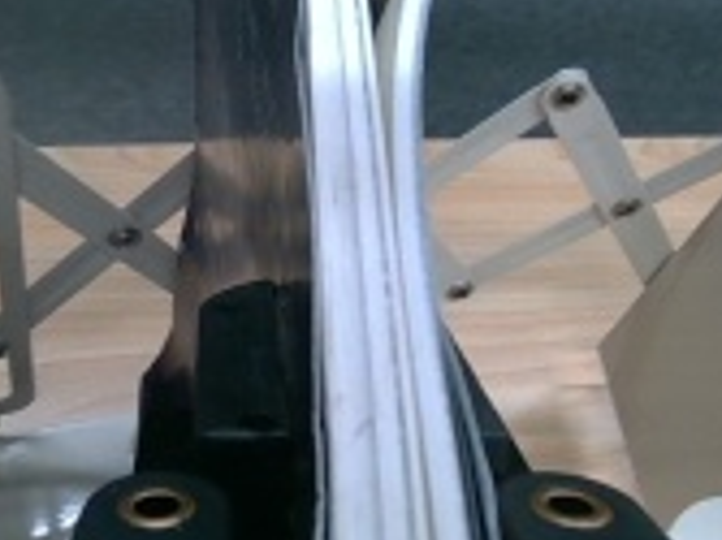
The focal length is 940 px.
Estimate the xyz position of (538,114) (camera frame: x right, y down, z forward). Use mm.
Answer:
(46, -41, 264)

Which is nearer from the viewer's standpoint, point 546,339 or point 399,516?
point 399,516

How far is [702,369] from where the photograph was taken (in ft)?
1.03

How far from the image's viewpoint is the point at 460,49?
152.5 cm

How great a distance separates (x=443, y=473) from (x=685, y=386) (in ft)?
0.90

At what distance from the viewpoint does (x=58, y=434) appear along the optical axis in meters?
0.32

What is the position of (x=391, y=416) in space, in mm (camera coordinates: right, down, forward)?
(2, 11, 69)

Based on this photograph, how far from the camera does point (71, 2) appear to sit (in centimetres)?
136.8

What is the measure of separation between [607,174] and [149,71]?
1122 mm

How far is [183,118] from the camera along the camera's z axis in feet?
4.19

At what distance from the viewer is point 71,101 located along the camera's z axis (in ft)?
4.11

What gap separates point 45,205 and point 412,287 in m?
0.18

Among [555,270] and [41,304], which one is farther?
[555,270]

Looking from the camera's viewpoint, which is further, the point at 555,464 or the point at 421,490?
the point at 555,464

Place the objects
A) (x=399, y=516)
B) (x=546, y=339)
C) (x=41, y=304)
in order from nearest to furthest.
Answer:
(x=399, y=516) → (x=41, y=304) → (x=546, y=339)

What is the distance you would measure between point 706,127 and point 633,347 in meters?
1.29

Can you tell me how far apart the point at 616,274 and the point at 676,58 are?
51.70 inches

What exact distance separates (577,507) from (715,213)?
0.819ft

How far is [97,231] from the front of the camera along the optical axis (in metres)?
0.25

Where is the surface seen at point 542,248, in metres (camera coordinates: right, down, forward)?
(0.058, -0.007, 0.320)

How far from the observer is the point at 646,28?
1663 millimetres

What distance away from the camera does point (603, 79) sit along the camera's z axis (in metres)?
1.56

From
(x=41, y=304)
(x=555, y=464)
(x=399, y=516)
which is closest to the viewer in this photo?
(x=399, y=516)
